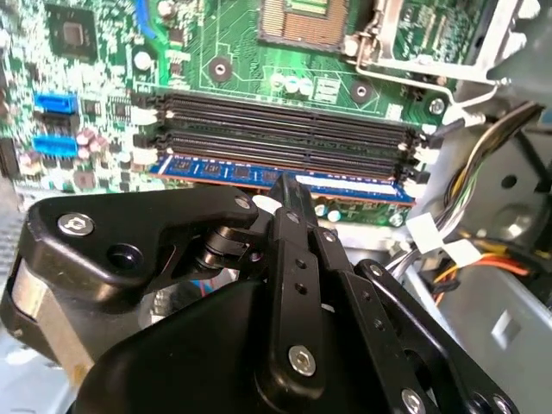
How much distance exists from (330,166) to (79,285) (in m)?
0.154

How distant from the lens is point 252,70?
0.573 feet

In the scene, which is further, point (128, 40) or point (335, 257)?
point (128, 40)

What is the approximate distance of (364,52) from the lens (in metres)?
0.169

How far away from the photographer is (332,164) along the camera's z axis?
0.195 meters

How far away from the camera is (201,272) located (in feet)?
0.343

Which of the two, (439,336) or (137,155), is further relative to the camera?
(137,155)

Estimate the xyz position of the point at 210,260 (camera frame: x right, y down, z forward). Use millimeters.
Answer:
(-20, 17, 106)

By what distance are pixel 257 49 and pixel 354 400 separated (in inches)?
6.21

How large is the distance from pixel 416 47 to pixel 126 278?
174mm

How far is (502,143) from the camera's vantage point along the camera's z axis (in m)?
0.188

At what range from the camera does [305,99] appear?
7.22 inches

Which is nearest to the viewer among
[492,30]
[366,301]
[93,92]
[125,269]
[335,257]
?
[125,269]

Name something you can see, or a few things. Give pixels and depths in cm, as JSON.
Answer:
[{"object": "ram", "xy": [345, 184], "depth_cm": 18.2}, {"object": "green motherboard", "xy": [94, 103], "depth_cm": 17.9}]

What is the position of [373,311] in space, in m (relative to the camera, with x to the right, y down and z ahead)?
(0.025, 0.027, 0.088)

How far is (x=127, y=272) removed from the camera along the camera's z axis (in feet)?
0.215

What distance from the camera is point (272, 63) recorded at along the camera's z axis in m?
0.173

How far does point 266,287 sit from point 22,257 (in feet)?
0.170
